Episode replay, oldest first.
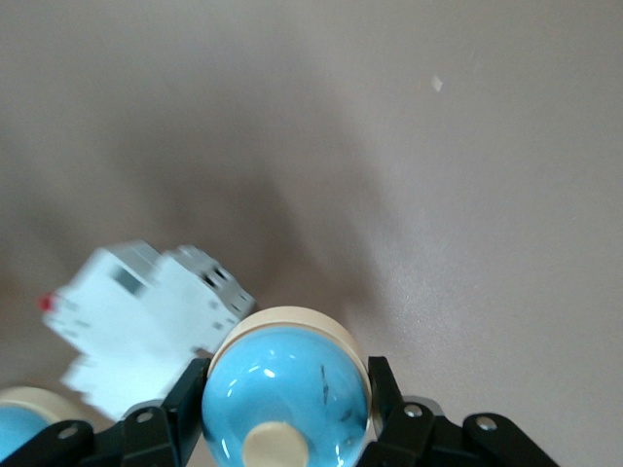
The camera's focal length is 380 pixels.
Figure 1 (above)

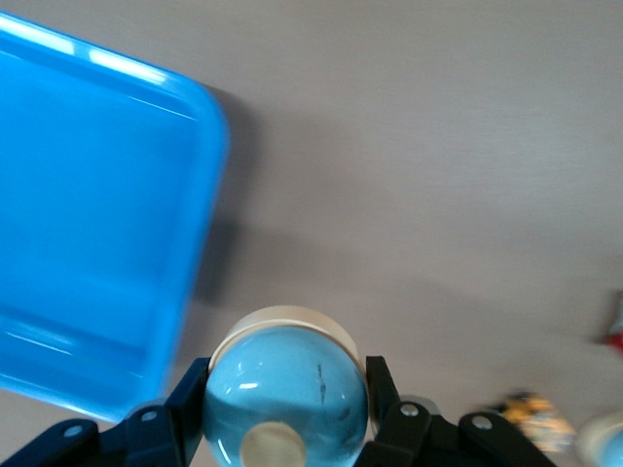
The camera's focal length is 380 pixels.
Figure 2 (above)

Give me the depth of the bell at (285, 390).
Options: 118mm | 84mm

118mm

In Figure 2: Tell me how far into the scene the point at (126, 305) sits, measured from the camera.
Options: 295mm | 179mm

295mm

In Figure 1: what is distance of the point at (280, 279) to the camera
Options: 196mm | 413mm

196mm

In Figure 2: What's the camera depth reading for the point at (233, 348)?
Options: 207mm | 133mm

133mm

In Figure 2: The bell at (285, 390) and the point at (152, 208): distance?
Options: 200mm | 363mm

200mm

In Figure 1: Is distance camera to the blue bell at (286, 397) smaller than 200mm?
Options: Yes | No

Yes

